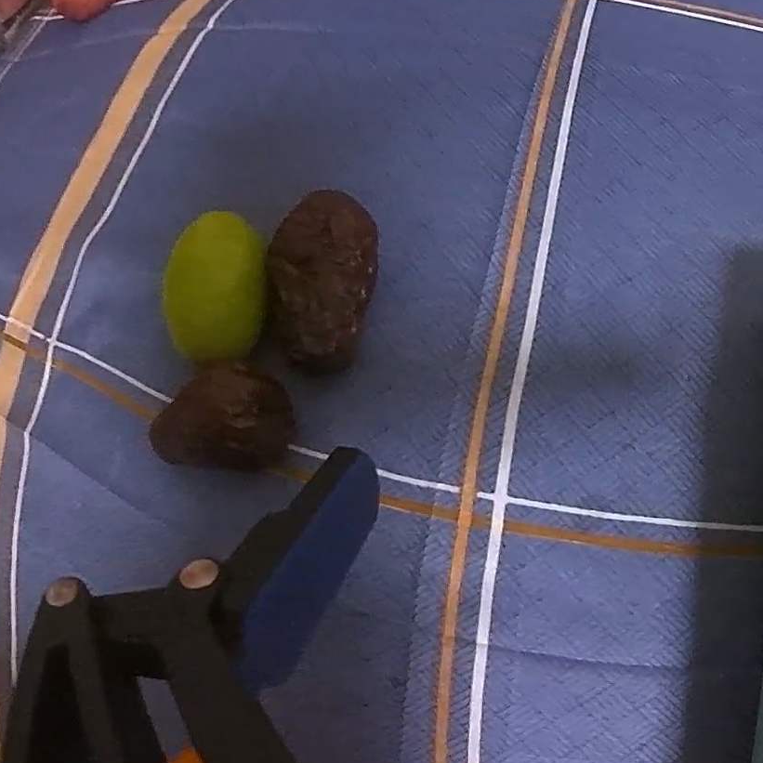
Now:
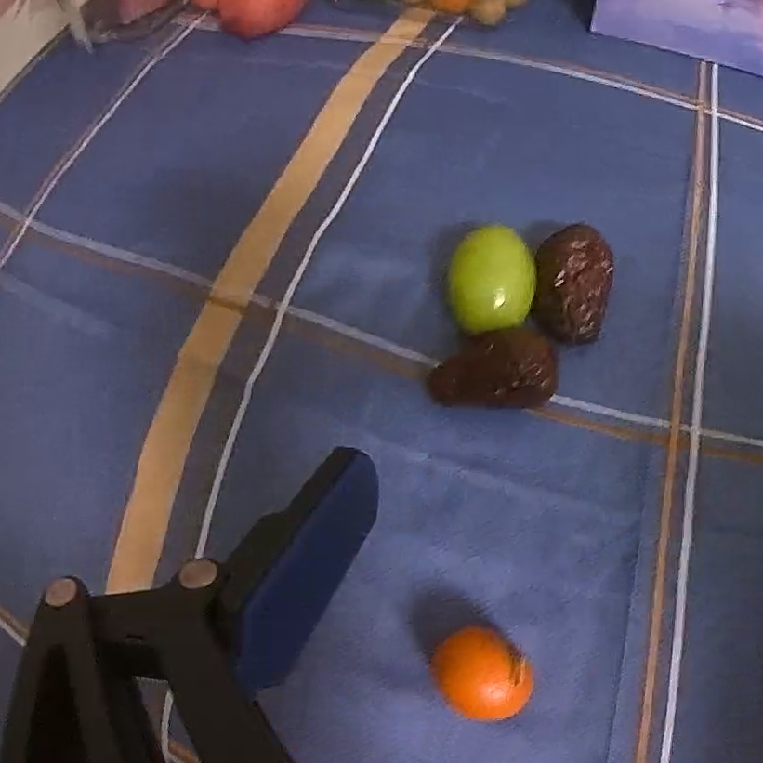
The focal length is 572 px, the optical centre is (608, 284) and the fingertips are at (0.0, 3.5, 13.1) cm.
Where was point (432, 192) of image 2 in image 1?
[201, 164]
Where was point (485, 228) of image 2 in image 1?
[205, 214]
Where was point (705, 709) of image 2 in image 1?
out of view
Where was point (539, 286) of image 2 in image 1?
[271, 288]
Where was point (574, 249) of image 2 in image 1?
[308, 229]
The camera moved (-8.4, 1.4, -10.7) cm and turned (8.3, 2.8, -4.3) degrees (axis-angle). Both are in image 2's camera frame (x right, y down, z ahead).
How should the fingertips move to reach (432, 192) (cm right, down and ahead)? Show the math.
In image 1: (201, 164)
Lens distortion: too large to triangulate
Depth ~ 29.7 cm
Right of the camera ~ -9.5 cm
Down from the camera ~ -5.0 cm
Offset = (right, down, depth) - fingertips = (-9.5, -5.0, 29.7) - (0.0, 3.5, 13.1) = (-9.5, -8.5, 16.6) cm
Between the fingers? no
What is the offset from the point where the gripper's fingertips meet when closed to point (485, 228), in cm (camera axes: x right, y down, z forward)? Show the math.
In image 1: (205, 214)
Lens distortion: too large to triangulate
Depth ~ 25.3 cm
Right of the camera = (x - centre x) * depth / focal length = (485 - 608) * 25.3 / 572 = -5.4 cm
Down from the camera = (y - centre y) * depth / focal length = (228 - 284) * 25.3 / 572 = -2.5 cm
Offset = (right, down, depth) - fingertips = (-5.4, -2.5, 25.3) - (0.0, 3.5, 13.1) = (-5.4, -6.0, 12.2) cm
Between the fingers? no
